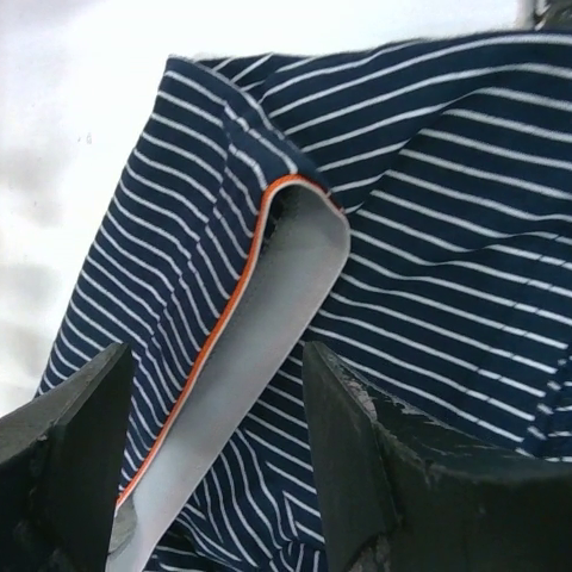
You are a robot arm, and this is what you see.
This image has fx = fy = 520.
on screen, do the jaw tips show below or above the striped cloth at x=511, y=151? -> below
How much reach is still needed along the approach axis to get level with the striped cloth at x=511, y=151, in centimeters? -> 1.8
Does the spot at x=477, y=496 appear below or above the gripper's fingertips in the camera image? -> below
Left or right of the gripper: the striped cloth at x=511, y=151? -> right
